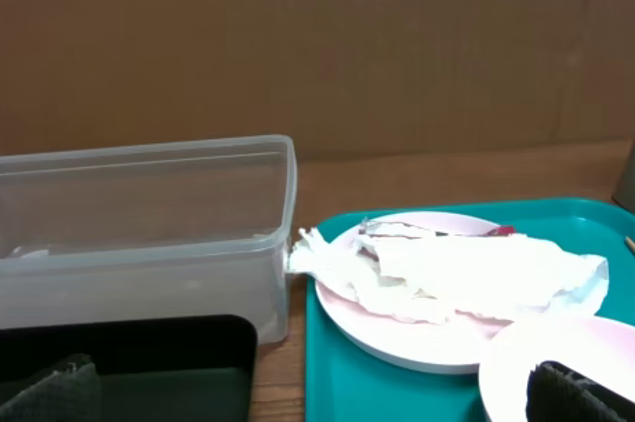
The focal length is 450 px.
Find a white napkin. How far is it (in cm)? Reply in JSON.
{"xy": [510, 279], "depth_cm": 31.1}
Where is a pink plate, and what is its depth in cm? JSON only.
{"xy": [439, 349], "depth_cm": 29.7}
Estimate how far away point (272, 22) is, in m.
0.534
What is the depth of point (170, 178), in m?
0.435
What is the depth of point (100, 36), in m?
0.552
